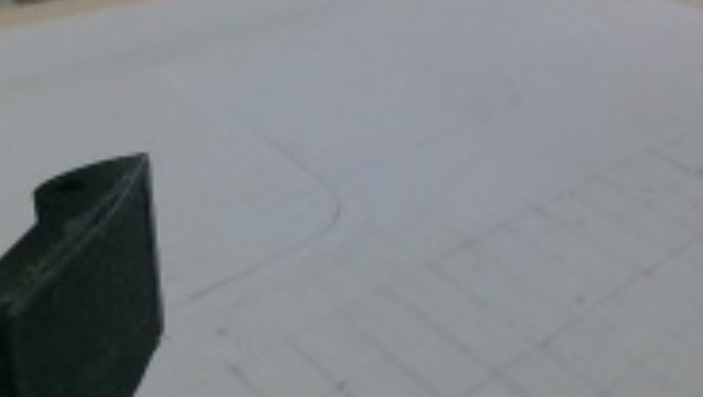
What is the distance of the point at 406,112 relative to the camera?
14.51 inches

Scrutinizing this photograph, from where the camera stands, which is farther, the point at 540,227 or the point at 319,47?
the point at 319,47

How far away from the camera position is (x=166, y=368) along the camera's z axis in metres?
0.233

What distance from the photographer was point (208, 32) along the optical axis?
42.8cm

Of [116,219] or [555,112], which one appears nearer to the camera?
[116,219]

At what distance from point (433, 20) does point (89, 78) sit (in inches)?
7.65

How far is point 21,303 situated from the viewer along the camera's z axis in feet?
0.222

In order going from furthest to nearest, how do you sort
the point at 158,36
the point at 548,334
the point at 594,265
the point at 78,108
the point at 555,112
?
the point at 158,36 > the point at 555,112 > the point at 78,108 > the point at 594,265 > the point at 548,334

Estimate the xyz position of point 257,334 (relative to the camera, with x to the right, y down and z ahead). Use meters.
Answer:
(-0.027, 0.040, 0.246)

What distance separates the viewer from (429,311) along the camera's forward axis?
0.851 ft

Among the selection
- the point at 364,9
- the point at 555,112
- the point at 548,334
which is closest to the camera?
the point at 548,334

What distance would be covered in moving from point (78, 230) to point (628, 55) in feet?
1.355

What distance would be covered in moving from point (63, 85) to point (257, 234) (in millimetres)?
139

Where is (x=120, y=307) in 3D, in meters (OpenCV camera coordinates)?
(-0.025, 0.012, 0.089)

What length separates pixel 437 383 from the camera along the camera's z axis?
234 millimetres

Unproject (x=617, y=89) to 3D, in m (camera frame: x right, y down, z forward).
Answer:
(0.132, -0.054, 0.406)

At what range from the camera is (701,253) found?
296mm

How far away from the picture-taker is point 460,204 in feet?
1.020

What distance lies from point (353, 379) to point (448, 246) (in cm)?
7.3

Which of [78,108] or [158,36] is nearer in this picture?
[78,108]

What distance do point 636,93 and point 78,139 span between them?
0.859ft

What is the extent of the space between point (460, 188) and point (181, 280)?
0.114m

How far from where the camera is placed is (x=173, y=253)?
0.275 m
